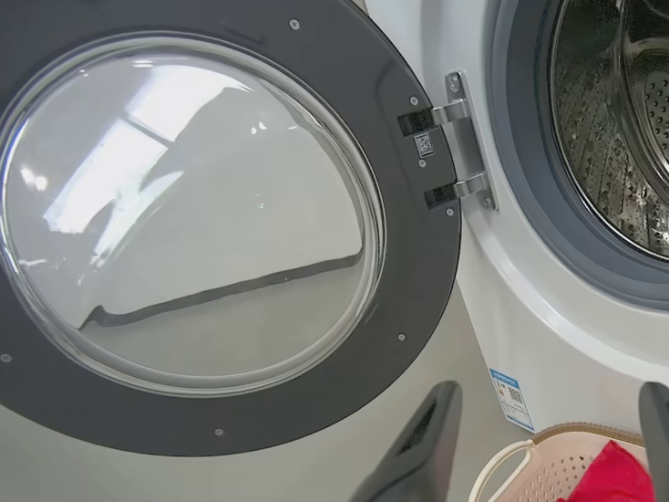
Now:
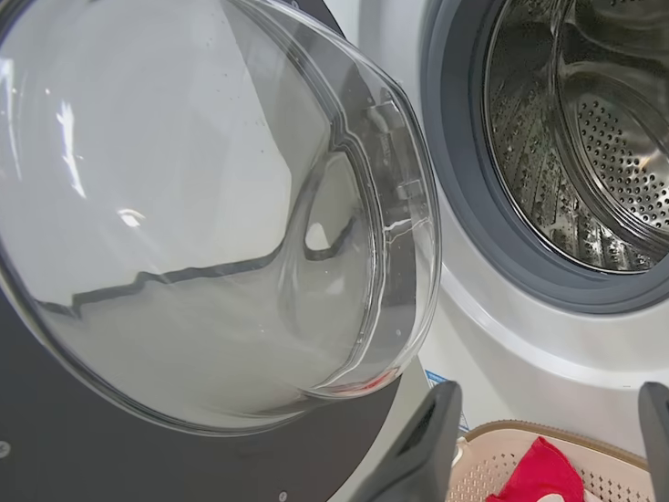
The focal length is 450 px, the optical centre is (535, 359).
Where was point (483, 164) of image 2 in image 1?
[549, 154]
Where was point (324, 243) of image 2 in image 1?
moved
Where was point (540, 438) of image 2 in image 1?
[611, 442]
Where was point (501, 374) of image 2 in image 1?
[569, 374]
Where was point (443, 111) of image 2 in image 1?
[508, 100]
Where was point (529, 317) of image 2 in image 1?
[599, 314]
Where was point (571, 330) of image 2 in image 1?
[647, 328]
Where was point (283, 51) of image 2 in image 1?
moved
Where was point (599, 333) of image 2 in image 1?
out of view
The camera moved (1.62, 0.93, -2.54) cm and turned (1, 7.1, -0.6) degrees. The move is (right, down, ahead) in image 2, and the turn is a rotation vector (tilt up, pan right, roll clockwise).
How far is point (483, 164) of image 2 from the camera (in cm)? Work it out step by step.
In image 1: (549, 154)
Lens distortion: small
Corrected for the turn = (549, 154) rotated by (-1, -7.1, 0.6) degrees = (495, 163)
Shift in x = 495 - 483 = 12 px
Pixels from centre = 495 - 535 = -40 px
Depth = (focal length * move right - pixels from centre * move ahead) / shift = (450 * 1.62 - (-40) * (-2.54)) / 12 = (729 - 101.6) / 12 = 627.4 / 12 = 52.3 cm
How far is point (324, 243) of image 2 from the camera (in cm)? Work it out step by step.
In image 1: it moved, so can't triangulate
Estimated depth ~ 28.1 cm
